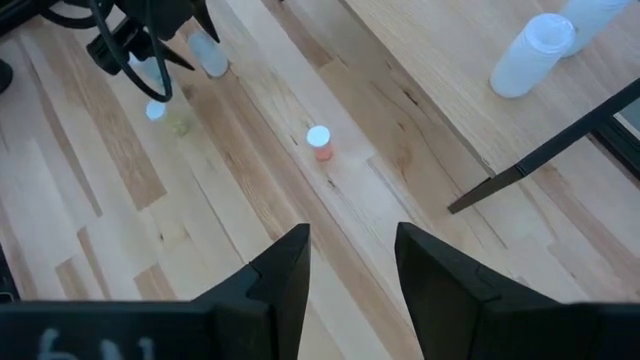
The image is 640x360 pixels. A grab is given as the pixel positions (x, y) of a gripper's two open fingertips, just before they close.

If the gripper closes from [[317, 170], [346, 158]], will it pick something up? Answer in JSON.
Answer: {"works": false, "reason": "slips"}

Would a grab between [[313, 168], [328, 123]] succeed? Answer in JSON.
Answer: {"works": true}

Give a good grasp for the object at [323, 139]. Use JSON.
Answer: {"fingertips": [[303, 151], [339, 140]]}

